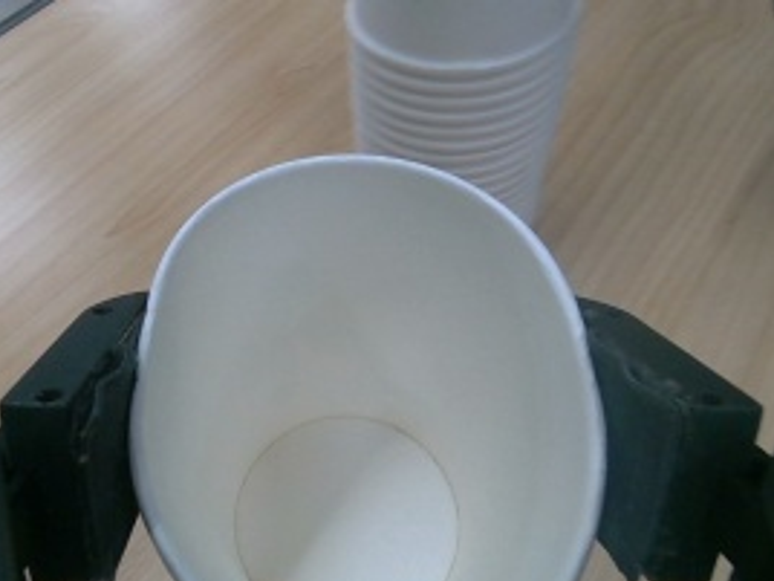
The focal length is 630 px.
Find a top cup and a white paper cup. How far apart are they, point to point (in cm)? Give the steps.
Top cup: pixel (437, 36), depth ≈ 17.4 cm
White paper cup: pixel (368, 469), depth ≈ 13.1 cm
Difference in the image plane ≈ 11.4 cm
Depth difference = 17.4 - 13.1 = 4.3 cm
Distance = sqrt(difference in the image plane^2 + depth difference^2) = sqrt(11.4^2 + 4.3^2) = 12.2 cm
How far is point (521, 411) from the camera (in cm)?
10.0
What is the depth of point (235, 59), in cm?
36.7
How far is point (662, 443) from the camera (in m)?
0.073
